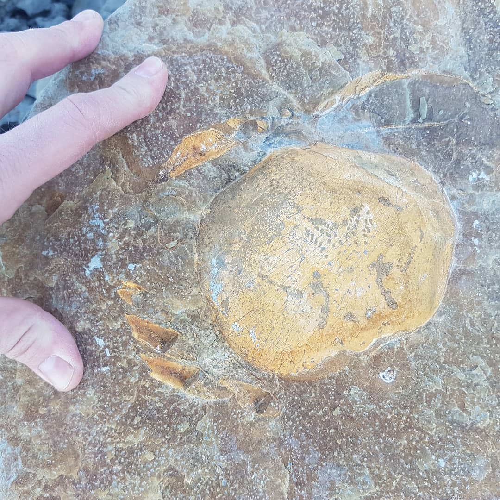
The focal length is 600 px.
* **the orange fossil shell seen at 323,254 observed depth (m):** 0.21
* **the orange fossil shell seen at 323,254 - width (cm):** 9
